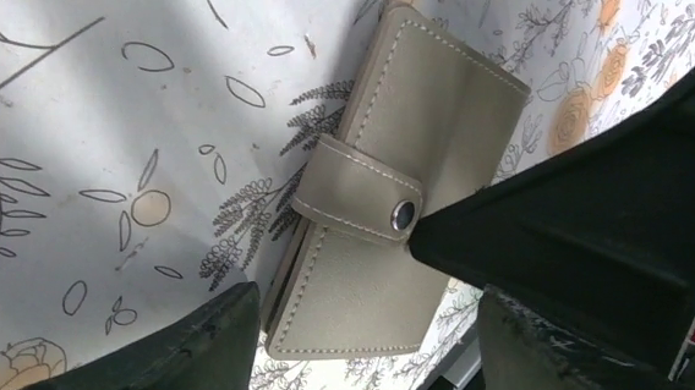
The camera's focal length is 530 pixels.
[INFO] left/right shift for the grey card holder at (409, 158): Right by 0.5 inches.
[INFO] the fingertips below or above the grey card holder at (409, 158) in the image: Below.
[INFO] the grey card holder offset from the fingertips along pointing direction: 1.2 inches.
